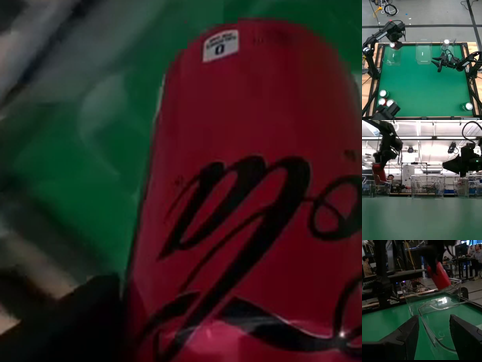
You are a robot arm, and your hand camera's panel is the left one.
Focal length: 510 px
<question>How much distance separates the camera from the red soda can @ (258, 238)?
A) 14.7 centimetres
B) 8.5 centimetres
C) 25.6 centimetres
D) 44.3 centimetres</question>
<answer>B</answer>
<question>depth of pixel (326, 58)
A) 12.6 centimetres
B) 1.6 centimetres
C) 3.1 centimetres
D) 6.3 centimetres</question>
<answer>A</answer>
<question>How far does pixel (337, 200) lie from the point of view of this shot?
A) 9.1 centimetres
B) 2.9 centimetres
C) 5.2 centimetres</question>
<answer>A</answer>
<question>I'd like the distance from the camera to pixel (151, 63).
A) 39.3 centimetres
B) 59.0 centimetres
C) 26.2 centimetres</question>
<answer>C</answer>
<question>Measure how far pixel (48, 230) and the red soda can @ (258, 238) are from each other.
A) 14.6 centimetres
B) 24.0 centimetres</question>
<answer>B</answer>
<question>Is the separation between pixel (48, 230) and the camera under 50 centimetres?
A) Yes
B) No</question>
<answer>A</answer>
